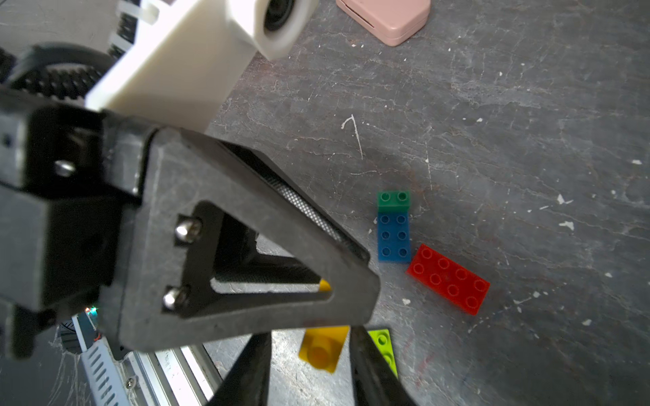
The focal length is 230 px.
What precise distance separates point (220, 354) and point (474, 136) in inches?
14.74

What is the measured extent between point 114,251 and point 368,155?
0.887ft

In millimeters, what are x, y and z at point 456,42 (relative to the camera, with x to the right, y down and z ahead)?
(198, -209, 316)

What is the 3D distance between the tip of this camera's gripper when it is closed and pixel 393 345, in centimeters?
16.6

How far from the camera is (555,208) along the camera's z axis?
0.23m

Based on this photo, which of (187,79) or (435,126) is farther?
(435,126)

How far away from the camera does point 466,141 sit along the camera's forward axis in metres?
0.27

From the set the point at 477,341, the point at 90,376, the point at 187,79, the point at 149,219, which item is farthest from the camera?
the point at 90,376

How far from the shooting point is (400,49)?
334 mm

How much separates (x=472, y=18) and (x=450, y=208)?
0.27 metres

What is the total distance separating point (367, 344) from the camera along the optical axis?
79 mm

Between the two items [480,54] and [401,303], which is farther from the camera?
[480,54]

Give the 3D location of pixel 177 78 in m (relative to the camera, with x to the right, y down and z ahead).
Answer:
(-0.047, -0.041, 0.079)

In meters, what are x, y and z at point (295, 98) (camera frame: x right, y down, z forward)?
(-0.029, -0.151, 0.352)

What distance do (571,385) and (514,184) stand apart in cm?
16.6

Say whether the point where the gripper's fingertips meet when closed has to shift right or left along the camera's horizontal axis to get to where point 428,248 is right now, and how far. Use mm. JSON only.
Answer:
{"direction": "right", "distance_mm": 112}

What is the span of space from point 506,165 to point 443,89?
0.12 m

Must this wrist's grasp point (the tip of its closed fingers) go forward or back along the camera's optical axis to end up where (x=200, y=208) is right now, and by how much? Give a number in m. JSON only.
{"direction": "back", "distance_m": 0.031}

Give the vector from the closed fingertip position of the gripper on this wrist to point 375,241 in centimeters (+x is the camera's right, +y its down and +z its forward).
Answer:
(6.8, -1.1, 16.1)

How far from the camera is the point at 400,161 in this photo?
279 mm

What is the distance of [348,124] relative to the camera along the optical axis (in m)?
0.31

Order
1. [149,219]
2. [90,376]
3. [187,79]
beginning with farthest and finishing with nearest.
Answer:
[90,376]
[187,79]
[149,219]

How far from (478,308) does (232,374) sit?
0.22 m

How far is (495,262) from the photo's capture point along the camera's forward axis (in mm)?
223

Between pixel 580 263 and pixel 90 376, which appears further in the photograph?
pixel 90 376

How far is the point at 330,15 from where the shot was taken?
0.39 meters

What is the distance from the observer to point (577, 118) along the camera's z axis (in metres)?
0.25
